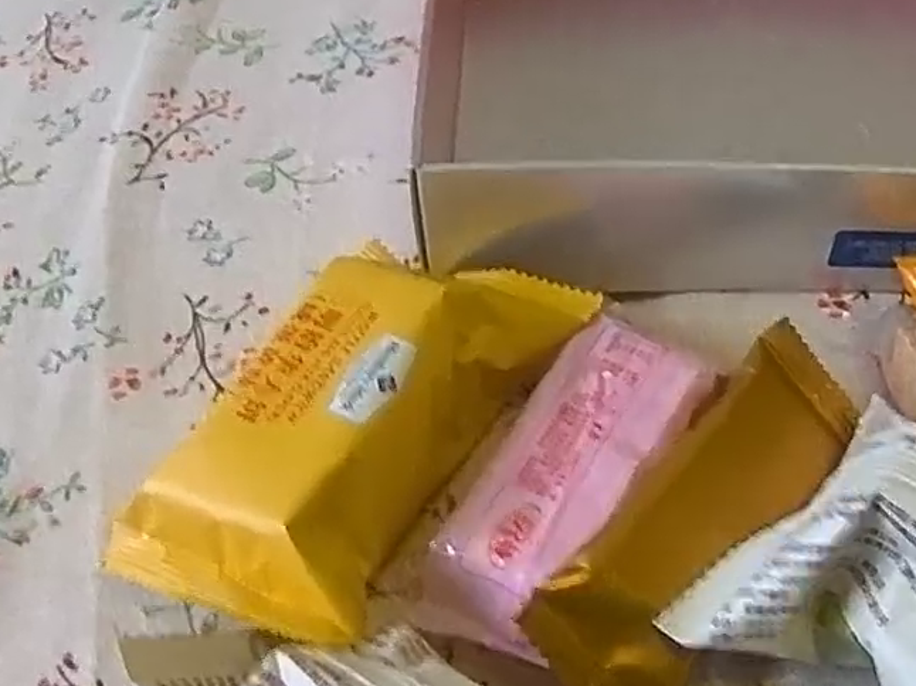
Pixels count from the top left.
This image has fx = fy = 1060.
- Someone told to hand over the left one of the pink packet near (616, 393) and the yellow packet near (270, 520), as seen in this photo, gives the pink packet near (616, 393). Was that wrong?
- Yes
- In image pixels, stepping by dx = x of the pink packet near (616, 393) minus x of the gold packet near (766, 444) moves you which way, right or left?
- Left
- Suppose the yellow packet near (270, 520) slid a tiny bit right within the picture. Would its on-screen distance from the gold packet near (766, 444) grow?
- No
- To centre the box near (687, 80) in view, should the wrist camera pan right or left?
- Right
